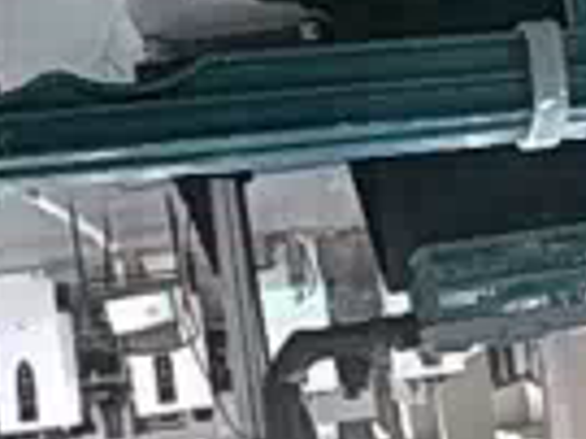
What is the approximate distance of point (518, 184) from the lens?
2.321 m

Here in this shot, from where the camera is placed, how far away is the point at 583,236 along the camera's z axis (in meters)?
2.232

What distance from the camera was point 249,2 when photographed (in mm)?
2638

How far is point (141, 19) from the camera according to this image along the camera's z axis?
8.799 feet

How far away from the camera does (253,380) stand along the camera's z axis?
2799 mm

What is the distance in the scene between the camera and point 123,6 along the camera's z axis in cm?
263.1

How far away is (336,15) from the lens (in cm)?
244.0
